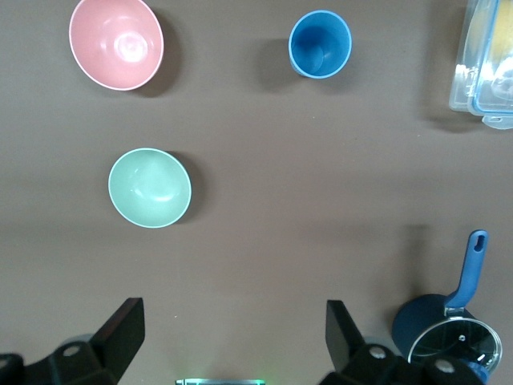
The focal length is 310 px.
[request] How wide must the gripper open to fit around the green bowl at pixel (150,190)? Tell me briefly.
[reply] About 0.125 m across.
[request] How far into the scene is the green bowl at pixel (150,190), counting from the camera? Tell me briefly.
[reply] Somewhere near 0.494 m.
